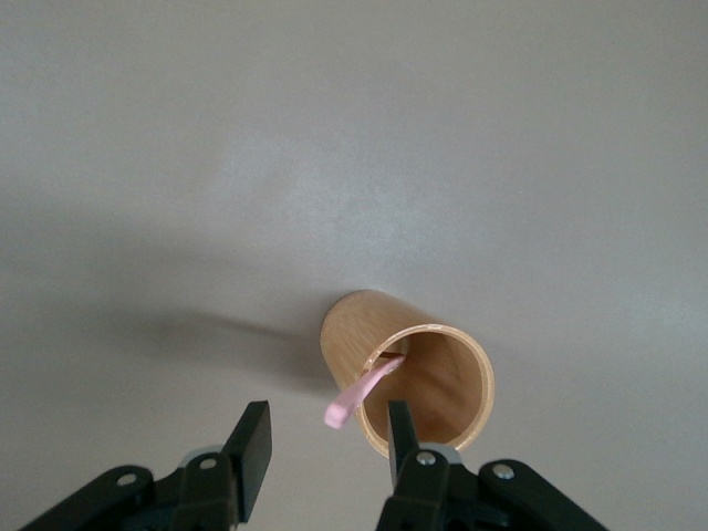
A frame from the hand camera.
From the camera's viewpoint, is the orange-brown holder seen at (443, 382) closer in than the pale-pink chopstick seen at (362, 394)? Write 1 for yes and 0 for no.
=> 0
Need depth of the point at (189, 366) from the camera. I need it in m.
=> 0.317
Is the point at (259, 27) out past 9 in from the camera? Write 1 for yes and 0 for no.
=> 1
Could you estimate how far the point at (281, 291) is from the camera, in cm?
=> 32.5
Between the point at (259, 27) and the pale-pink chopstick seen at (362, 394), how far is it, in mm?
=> 260
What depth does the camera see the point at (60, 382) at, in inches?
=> 11.8
